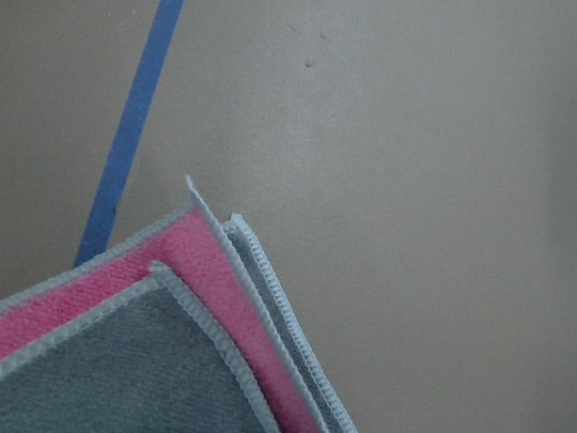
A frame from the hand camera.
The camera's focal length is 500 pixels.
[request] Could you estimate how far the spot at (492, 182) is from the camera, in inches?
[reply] 11.6 in
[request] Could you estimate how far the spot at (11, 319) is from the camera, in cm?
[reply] 18.2 cm
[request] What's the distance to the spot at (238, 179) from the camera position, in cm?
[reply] 23.8 cm
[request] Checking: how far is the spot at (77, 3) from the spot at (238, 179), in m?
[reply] 0.107 m
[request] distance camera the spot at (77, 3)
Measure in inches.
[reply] 9.0 in
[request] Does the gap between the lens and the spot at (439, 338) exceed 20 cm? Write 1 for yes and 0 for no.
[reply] 1
